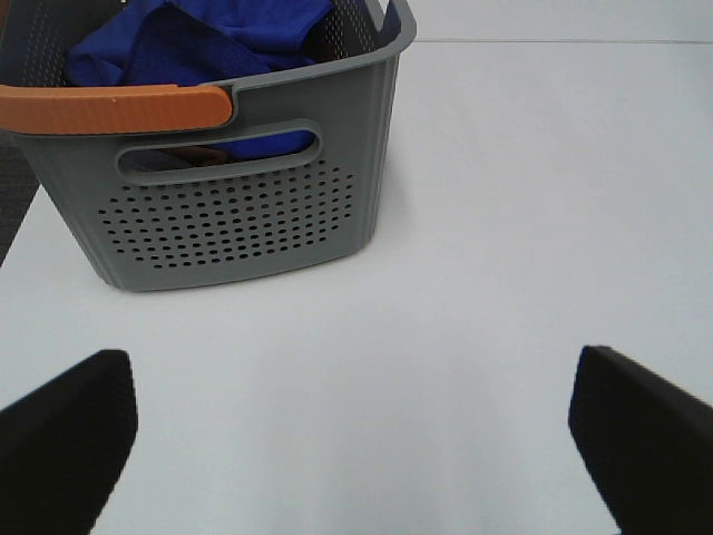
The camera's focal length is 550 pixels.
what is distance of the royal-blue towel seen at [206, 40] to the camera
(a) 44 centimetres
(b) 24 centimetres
(a) 44 centimetres
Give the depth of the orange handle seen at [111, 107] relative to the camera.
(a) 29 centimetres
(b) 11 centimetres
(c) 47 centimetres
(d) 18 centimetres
(a) 29 centimetres
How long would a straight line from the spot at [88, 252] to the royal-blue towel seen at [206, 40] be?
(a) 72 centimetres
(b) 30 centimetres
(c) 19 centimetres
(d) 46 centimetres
(c) 19 centimetres
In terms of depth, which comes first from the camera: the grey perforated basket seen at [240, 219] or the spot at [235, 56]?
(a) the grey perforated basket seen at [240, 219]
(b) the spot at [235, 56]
(a) the grey perforated basket seen at [240, 219]
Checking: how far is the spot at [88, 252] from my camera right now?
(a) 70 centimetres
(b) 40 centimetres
(b) 40 centimetres
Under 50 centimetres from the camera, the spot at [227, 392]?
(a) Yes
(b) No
(a) Yes
